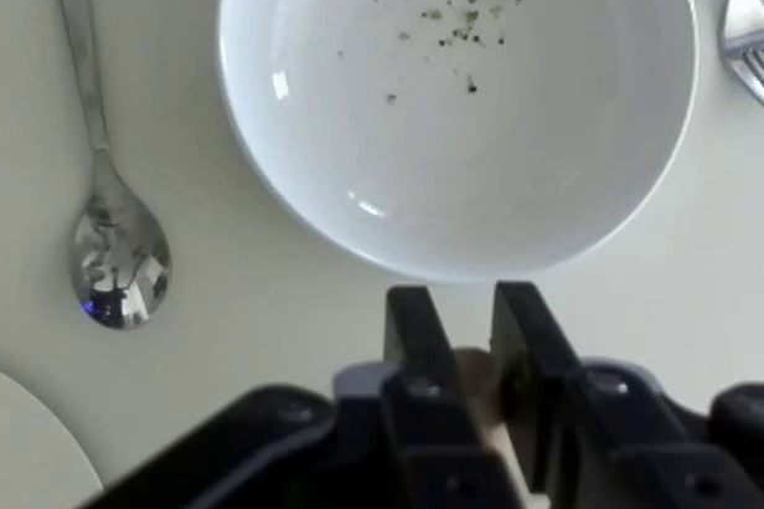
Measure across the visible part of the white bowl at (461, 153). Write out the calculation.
Real size ≈ 17.8 cm
Edge pixels: (220, 43), (695, 43)
Apparent size = 695 - 220 = 475 px
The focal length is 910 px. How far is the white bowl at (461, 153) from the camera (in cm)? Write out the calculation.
Distance from the camera = focal length × real size / apparent size = 910 × 17.8 / 475 = 34.1 cm
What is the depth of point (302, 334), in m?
0.376
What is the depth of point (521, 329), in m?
0.147
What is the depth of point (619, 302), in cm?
39.0
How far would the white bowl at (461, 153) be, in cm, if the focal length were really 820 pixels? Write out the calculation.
Distance from the camera = focal length × real size / apparent size = 820 × 17.8 / 475 = 30.7 cm
